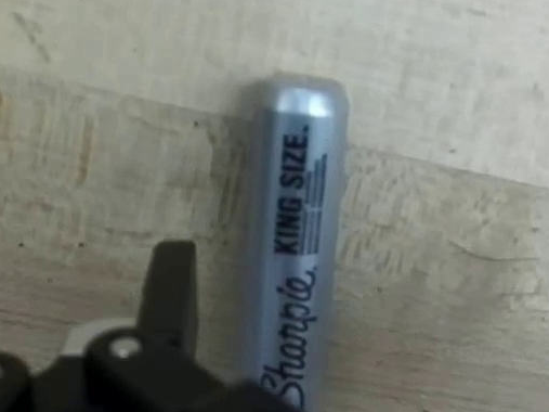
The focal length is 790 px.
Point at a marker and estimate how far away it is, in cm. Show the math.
Pixel: (299, 102)
Edges: (249, 240), (336, 245)
Size in pixels = sqrt((336 - 249)**2 + (245 - 240)**2) = 87 px
Physical size ~ 2.0 cm
Depth = focal length * physical size / size in pixels = 790 * 2.0 / 87 = 18.2 cm
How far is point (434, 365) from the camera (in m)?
0.21
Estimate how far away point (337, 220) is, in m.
0.18
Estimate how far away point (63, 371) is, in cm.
11.7
